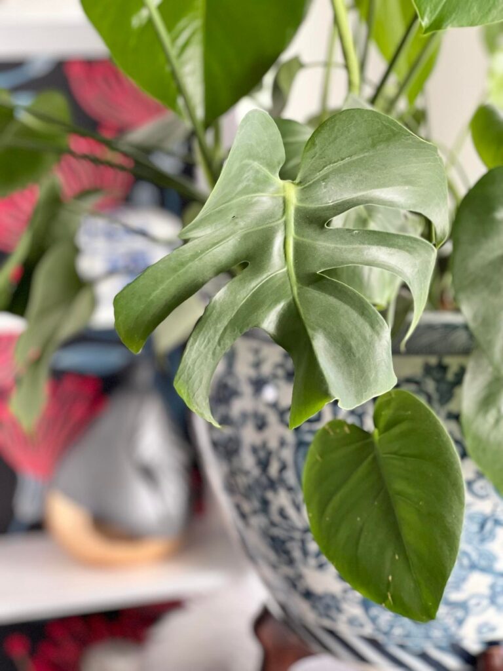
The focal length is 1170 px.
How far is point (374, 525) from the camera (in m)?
0.651
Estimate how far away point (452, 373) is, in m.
0.765
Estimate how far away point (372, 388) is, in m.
0.570
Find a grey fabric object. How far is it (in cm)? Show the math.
Position in the image: (131, 464)
Endpoints: (135, 371), (137, 534)
Size in pixels = sqrt((137 - 135)^2 + (534 - 371)^2) = 163 px
True size: about 20.0 cm
Distance from the camera = focal length * true size / size in pixels = 1170 * 20.0 / 163 = 143.6 cm
